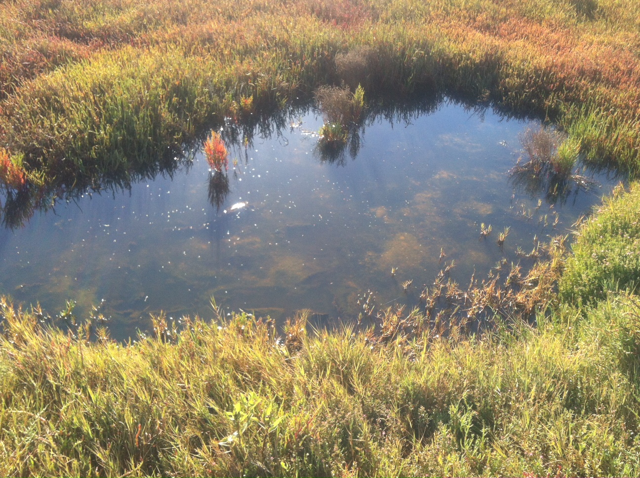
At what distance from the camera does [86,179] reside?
520 cm

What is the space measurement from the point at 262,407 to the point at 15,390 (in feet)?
5.02

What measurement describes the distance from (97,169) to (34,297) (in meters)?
2.08

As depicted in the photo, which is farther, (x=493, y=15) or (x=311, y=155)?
(x=493, y=15)

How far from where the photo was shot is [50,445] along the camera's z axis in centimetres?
215

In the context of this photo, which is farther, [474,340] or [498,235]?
[498,235]

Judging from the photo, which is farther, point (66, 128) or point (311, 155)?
point (311, 155)

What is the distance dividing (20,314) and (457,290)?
369cm

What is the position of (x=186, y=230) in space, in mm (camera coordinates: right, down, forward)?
(-1439, -93, 4645)

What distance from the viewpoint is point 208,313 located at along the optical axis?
12.1ft

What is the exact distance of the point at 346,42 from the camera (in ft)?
27.5

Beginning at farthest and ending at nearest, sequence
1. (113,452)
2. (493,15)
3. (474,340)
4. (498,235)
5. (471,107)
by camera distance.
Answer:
(493,15), (471,107), (498,235), (474,340), (113,452)

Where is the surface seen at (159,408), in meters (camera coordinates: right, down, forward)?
(-0.88, 0.92, 2.34)

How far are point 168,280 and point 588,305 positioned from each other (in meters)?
3.62

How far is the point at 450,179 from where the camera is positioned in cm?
565

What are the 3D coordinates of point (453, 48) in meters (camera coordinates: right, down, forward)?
(2.53, -3.62, 8.16)

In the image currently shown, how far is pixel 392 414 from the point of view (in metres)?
2.38

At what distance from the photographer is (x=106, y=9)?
9664 mm

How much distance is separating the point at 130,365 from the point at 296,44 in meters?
7.08

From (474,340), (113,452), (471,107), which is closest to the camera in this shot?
(113,452)

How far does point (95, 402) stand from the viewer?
2.34 meters

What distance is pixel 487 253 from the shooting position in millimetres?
4461

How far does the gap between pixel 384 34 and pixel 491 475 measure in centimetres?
831
